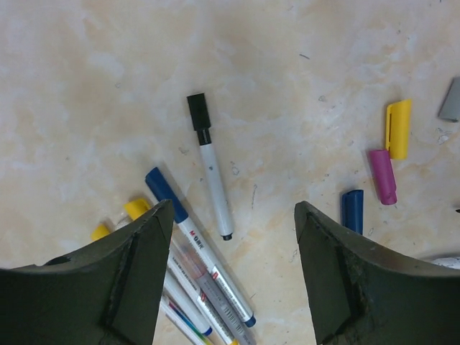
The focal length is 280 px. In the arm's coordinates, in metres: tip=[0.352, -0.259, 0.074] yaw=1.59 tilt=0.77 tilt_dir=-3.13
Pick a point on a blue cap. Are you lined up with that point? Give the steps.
Blue cap: at (352, 199)
Where the gripper would land if lowered vertically: (235, 191)
Offset right in the image ≈ 0.084 m
Offset up in the image ≈ -0.006 m
Image right, in the arm's axes = (cos(yaw), sin(yaw)) = (cos(1.59), sin(1.59)) = (-0.019, 1.000)
Image up, in the arm's axes = (-sin(yaw), cos(yaw)) = (-1.000, -0.019)
Move = offset right · image right + offset up · image up = 0.084 · (-0.019, 1.000) + (-0.006) · (-1.000, -0.019) = (0.004, 0.084) m
New position = tip + move = (0.352, -0.259) + (0.004, 0.084) = (0.356, -0.175) m
Distance to move = √(0.004² + 0.084²) = 0.084 m
Lined up (within 0.02 m)? 0.084 ≥ 0.02, so no
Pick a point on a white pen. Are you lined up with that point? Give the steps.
White pen: at (197, 100)
Where the gripper would land if lowered vertically: (235, 191)
Offset right in the image ≈ -0.025 m
Offset up in the image ≈ 0.062 m
Image right, in the arm's axes = (cos(yaw), sin(yaw)) = (cos(1.59), sin(1.59)) = (-0.019, 1.000)
Image up, in the arm's axes = (-sin(yaw), cos(yaw)) = (-1.000, -0.019)
Move = offset right · image right + offset up · image up = -0.025 · (-0.019, 1.000) + 0.062 · (-1.000, -0.019) = (-0.062, -0.026) m
New position = tip + move = (0.352, -0.259) + (-0.062, -0.026) = (0.290, -0.285) m
Distance to move = √((-0.062)² + (-0.026)²) = 0.067 m
Lined up (within 0.02 m)? 0.067 ≥ 0.02, so no
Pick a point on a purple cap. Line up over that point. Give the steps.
Purple cap: at (379, 157)
Where the gripper would land if lowered vertically: (235, 191)
Offset right in the image ≈ 0.100 m
Offset up in the image ≈ 0.024 m
Image right, in the arm's axes = (cos(yaw), sin(yaw)) = (cos(1.59), sin(1.59)) = (-0.019, 1.000)
Image up, in the arm's axes = (-sin(yaw), cos(yaw)) = (-1.000, -0.019)
Move = offset right · image right + offset up · image up = 0.100 · (-0.019, 1.000) + 0.024 · (-1.000, -0.019) = (-0.026, 0.100) m
New position = tip + move = (0.352, -0.259) + (-0.026, 0.100) = (0.326, -0.159) m
Distance to move = √((-0.026)² + 0.100²) = 0.103 m
Lined up to begin with (within 0.02 m)? 0.103 ≥ 0.02, so no
